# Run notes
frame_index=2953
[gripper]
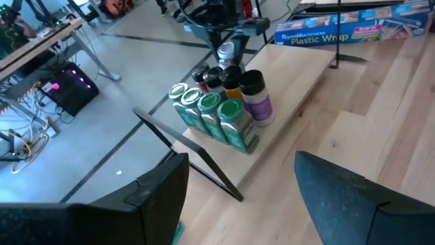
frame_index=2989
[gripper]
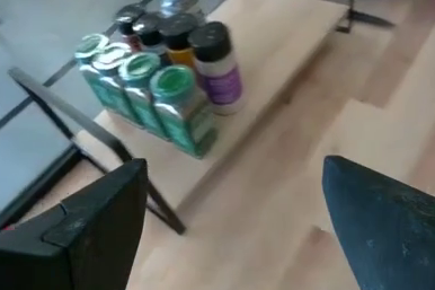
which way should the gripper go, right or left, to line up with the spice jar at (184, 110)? left
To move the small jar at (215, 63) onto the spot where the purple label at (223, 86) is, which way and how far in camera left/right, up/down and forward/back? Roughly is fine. right 0 inches, down 1 inch, forward 1 inch
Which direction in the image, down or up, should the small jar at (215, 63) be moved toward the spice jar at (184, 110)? down
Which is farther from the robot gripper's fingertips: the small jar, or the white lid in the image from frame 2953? the white lid
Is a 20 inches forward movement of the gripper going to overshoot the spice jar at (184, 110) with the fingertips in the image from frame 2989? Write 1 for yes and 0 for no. 1
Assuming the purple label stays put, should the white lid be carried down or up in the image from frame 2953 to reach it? down
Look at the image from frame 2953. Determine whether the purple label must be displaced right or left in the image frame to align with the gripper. left
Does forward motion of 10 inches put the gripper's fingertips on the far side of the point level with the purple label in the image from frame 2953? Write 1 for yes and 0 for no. 0
